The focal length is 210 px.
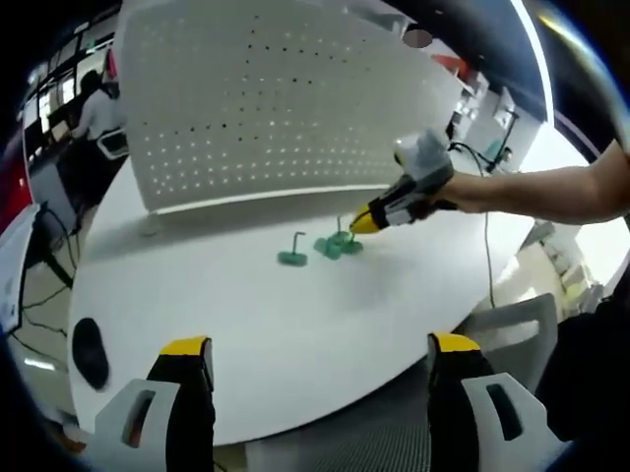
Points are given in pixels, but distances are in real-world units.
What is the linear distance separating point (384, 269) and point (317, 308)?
0.456ft

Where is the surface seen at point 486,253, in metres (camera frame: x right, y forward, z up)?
(0.486, 0.459, -0.036)

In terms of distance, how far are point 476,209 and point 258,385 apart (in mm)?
371

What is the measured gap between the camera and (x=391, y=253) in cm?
37.2

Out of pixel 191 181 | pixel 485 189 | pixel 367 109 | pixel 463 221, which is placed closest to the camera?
pixel 485 189

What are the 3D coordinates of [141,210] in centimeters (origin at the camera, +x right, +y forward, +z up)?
(-35.6, 30.8, 6.0)

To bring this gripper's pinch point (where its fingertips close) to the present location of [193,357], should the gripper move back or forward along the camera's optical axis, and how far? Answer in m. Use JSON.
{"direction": "back", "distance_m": 0.053}

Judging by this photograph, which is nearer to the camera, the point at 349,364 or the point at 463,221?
the point at 349,364

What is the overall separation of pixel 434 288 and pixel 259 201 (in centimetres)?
37.2

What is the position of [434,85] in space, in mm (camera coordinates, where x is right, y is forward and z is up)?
(270, 327, 361)

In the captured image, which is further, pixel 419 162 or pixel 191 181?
pixel 191 181

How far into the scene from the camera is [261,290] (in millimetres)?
271

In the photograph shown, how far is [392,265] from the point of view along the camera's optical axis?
0.352 m

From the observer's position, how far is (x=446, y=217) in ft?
1.708

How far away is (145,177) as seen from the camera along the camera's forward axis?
0.250 meters

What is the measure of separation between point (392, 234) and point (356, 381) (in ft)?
0.954

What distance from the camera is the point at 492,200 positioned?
0.216 meters

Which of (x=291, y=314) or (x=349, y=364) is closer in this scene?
(x=349, y=364)

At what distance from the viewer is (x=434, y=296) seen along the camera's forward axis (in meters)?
0.321

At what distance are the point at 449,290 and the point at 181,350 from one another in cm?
41.4

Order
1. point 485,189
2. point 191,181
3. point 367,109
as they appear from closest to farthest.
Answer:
1. point 485,189
2. point 191,181
3. point 367,109

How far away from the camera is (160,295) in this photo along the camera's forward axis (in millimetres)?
223

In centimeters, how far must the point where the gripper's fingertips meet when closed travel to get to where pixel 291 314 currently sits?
14.4

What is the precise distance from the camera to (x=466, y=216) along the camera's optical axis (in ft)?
1.859

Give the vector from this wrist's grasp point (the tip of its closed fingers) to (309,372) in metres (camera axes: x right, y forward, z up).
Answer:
(-0.007, 0.086, -0.103)

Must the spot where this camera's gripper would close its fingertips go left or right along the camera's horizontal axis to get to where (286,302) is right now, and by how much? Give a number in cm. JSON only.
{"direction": "left", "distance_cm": 3.9}

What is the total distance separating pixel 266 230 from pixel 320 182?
17.0 cm
